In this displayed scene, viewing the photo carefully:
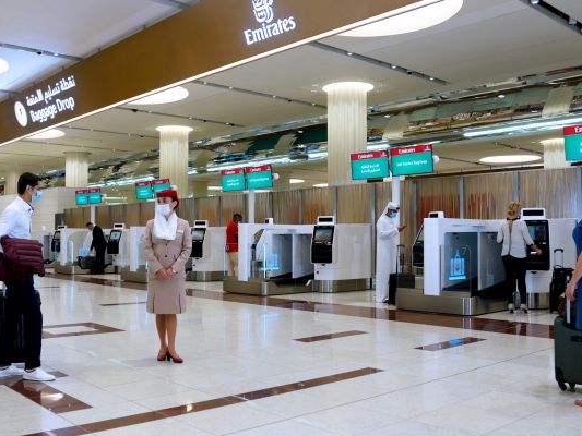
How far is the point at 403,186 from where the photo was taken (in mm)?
14600

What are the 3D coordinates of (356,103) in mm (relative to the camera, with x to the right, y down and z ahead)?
(1488, -2639, 14247)

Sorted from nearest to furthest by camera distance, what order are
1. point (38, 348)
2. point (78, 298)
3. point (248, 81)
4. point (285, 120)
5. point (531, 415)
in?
1. point (531, 415)
2. point (38, 348)
3. point (78, 298)
4. point (248, 81)
5. point (285, 120)

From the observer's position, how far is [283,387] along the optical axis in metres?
4.64

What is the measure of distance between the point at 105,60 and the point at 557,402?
31.4 feet

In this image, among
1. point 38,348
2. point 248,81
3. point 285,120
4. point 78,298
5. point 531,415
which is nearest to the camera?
point 531,415

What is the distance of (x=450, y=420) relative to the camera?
387cm

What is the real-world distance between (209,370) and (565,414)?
2690mm

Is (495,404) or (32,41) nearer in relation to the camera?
(495,404)

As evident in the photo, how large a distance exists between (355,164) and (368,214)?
2151 mm

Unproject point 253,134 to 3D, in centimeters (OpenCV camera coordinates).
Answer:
(-125, -278, 2046)

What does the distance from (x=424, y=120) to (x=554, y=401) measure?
40.7 ft

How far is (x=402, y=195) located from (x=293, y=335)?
316 inches

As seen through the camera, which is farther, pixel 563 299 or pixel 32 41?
pixel 32 41

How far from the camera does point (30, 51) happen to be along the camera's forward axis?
11705 millimetres

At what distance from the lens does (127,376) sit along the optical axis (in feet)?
16.1

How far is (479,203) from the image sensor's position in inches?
524

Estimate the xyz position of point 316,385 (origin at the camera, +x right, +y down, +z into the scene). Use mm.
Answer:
(188, 1277, 4720)

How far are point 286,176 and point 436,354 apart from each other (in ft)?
71.5

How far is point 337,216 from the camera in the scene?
1513 centimetres

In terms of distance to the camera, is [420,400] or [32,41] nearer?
[420,400]

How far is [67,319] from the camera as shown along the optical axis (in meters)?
8.18

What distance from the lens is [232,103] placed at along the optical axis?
51.9 ft
